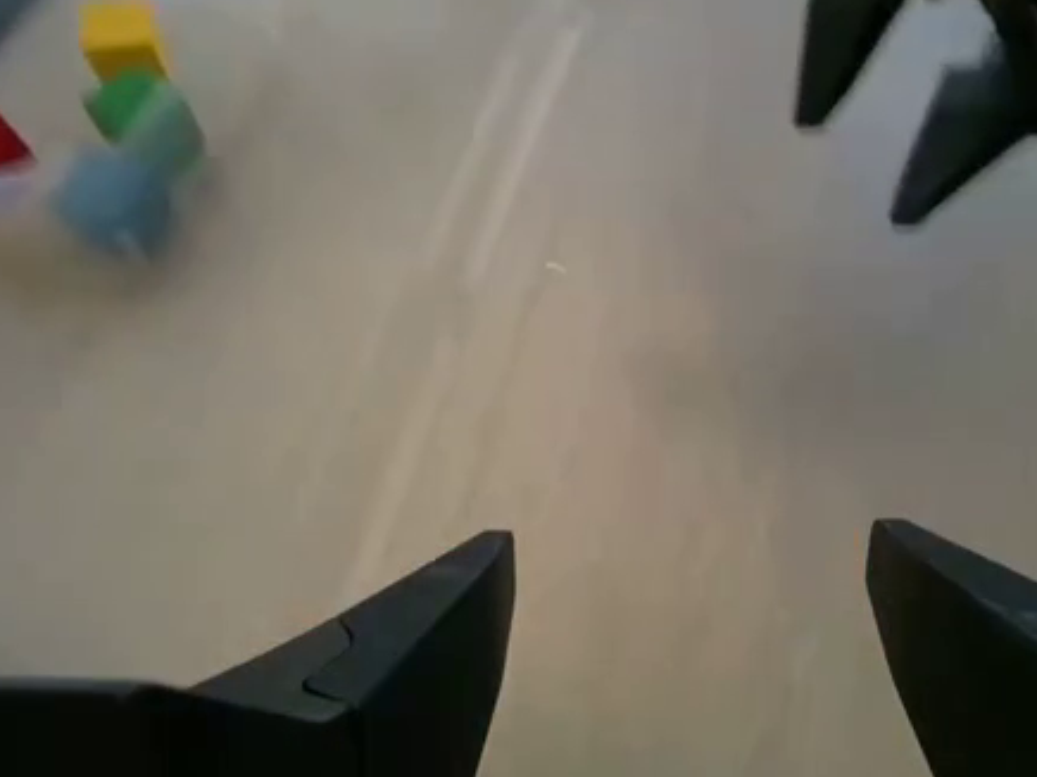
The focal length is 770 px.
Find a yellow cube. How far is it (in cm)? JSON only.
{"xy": [120, 34], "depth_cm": 33.8}
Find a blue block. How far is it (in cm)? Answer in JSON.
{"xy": [108, 200], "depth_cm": 31.1}
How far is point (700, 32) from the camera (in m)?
0.424
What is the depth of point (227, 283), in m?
0.338
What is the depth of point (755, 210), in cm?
38.0
